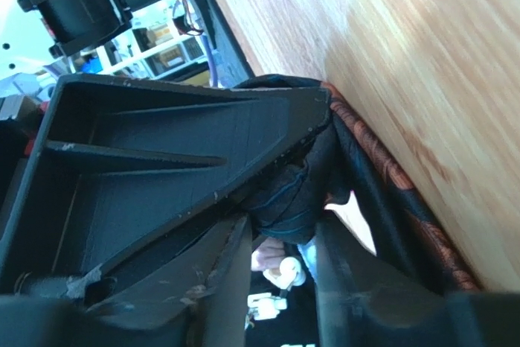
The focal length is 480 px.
Check the distance from my fingertips to the fabric at (346, 162). Answer: ~2.7 centimeters
